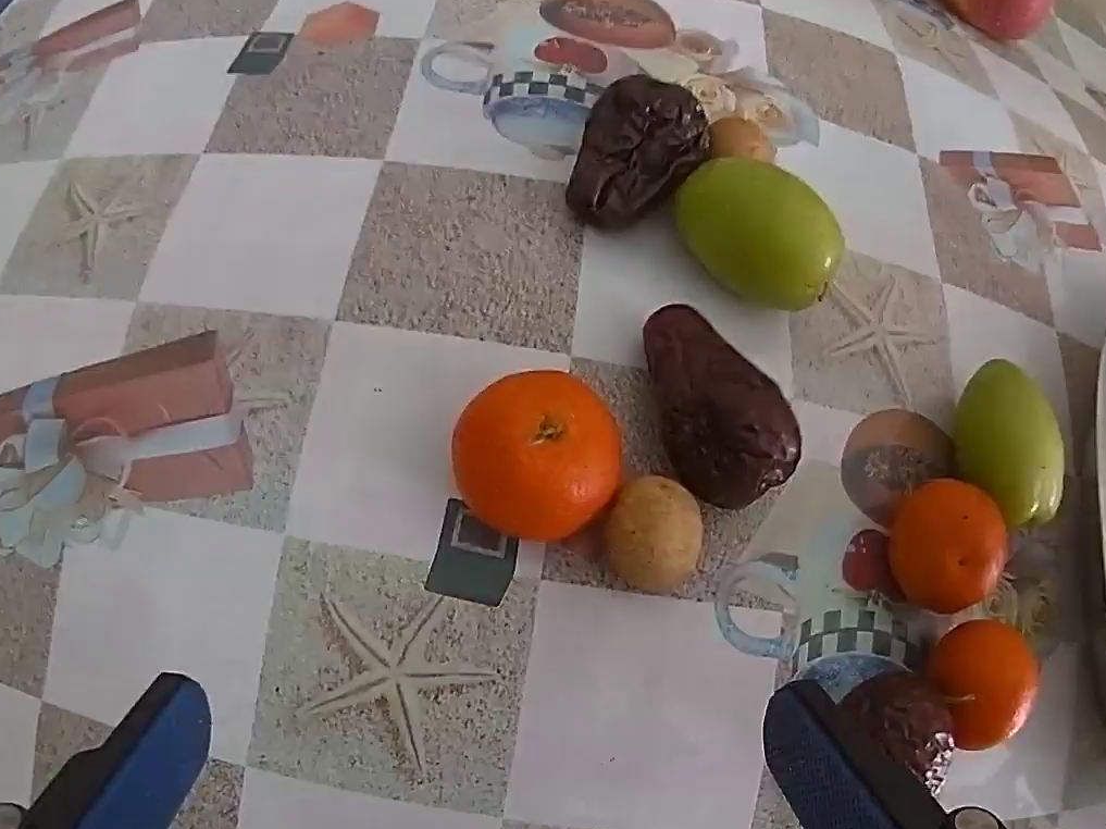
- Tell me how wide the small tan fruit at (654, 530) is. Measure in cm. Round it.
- 2 centimetres
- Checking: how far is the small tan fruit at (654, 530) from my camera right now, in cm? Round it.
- 14 centimetres
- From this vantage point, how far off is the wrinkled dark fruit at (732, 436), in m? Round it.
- 0.14 metres
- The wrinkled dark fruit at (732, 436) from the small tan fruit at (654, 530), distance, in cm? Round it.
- 3 centimetres
